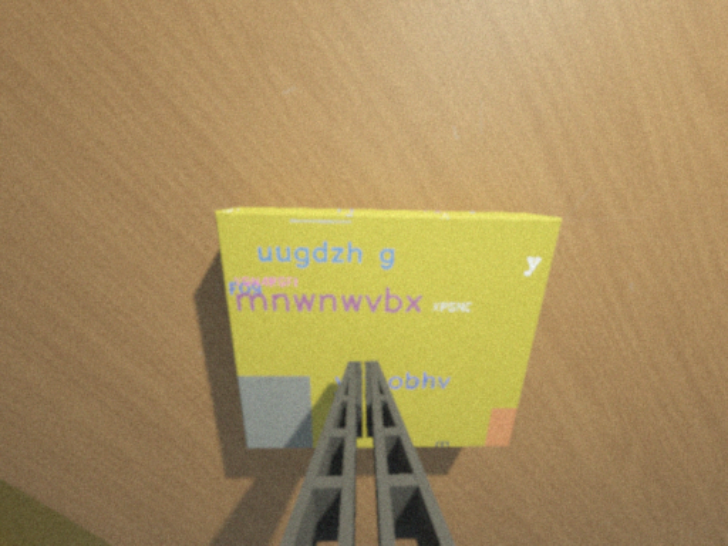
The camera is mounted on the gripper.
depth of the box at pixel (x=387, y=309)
Roughly 12.5 cm
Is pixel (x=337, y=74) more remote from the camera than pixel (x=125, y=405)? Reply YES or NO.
NO
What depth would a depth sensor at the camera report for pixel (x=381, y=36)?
Roughly 11.8 cm
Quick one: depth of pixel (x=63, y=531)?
Roughly 108.8 cm
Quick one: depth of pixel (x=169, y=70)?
Roughly 11.9 cm
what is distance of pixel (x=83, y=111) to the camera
Roughly 12.3 cm
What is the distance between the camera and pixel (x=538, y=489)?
Roughly 20.5 cm
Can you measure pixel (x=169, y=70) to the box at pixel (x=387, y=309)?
Roughly 14.5 cm
